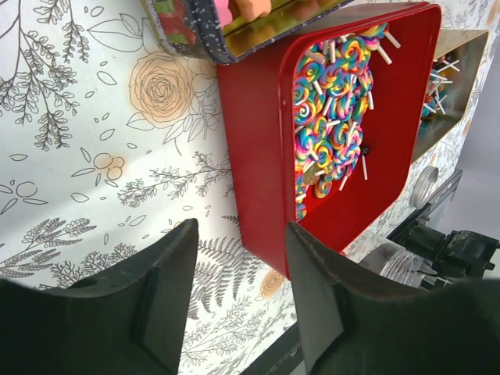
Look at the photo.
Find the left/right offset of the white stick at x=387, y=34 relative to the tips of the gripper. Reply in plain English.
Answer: The arm's lateral step to align the jaws with the white stick at x=387, y=34 is 12.6 centimetres right.
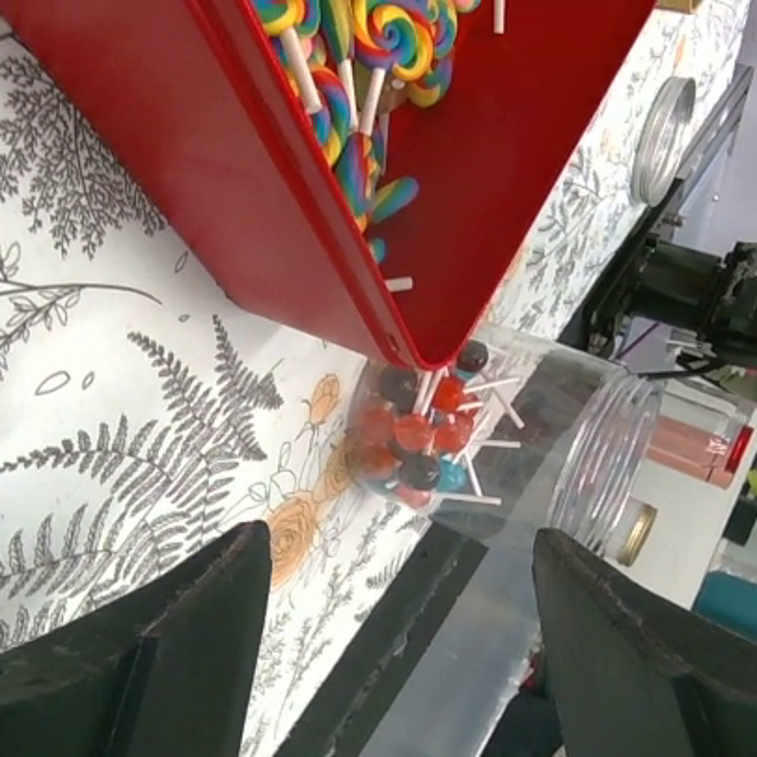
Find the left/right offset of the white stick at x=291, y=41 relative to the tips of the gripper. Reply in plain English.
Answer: The arm's lateral step to align the jaws with the white stick at x=291, y=41 is 2.4 centimetres left.
